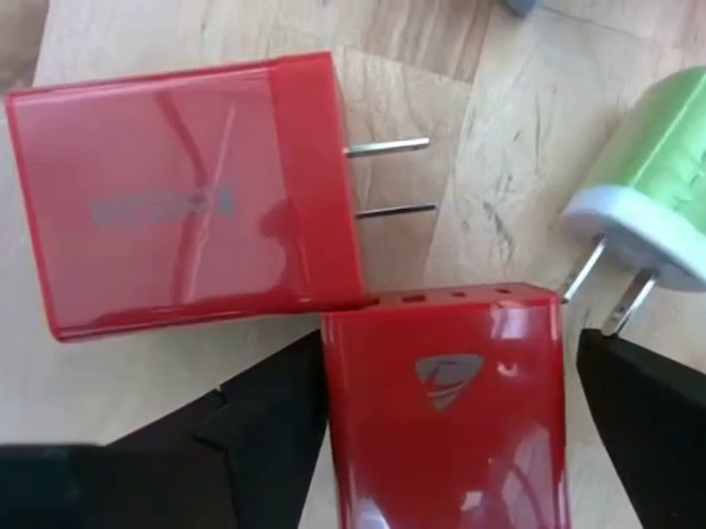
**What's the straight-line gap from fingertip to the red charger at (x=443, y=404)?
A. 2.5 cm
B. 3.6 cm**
A

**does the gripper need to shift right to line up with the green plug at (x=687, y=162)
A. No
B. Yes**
B

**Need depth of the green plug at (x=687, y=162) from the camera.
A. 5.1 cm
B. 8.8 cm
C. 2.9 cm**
B

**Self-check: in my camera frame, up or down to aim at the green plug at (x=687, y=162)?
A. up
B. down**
A

